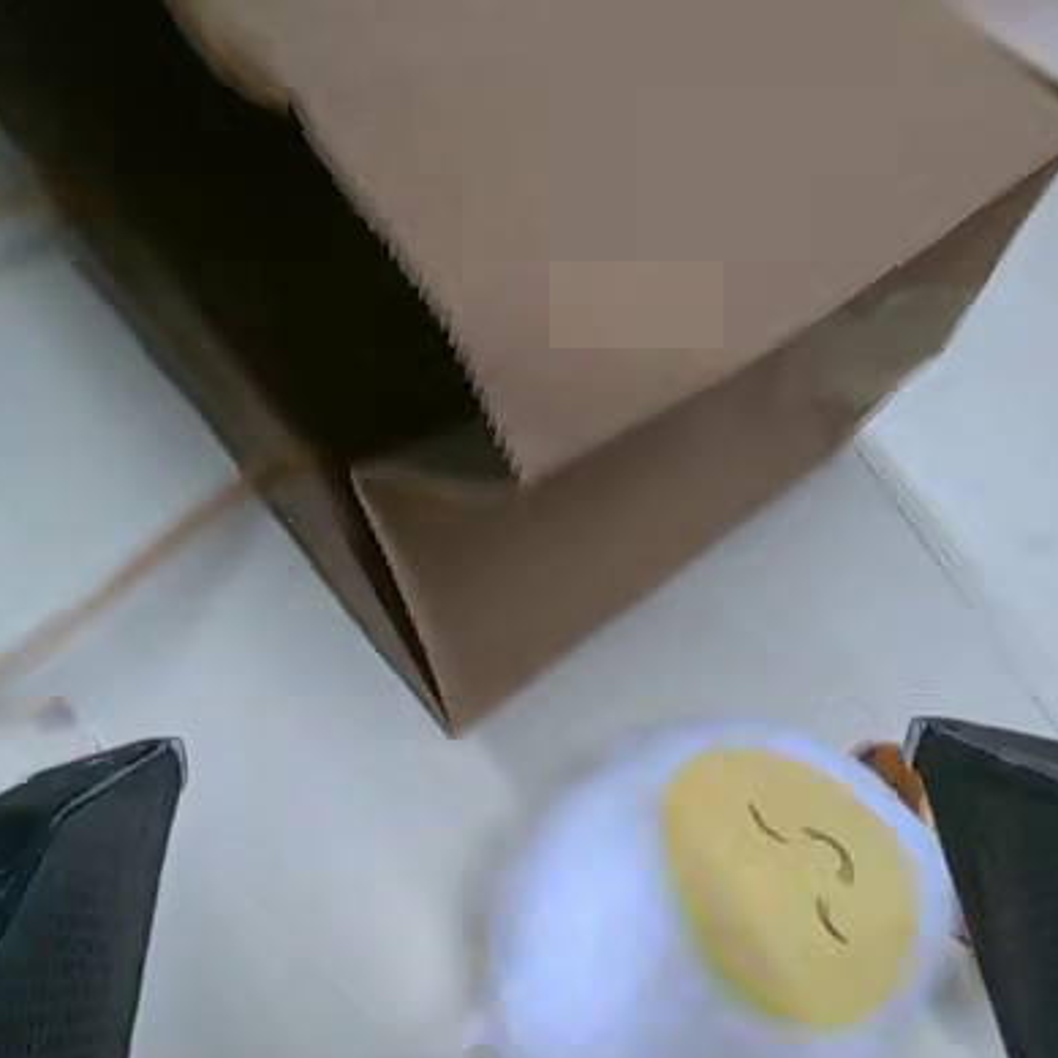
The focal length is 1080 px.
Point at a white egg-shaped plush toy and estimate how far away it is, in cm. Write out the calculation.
Pixel: (724, 912)
Opposite edges: (530, 841), (889, 1052)
Span in the image = √((889 - 530)² + (1052 - 841)²) = 416 px
Physical span ≈ 6.3 cm
Depth = focal length · physical span / span in the image = 1080 · 6.3 / 416 = 16.4 cm
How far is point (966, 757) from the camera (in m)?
0.092
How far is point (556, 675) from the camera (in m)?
0.222
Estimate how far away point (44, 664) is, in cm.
18.8
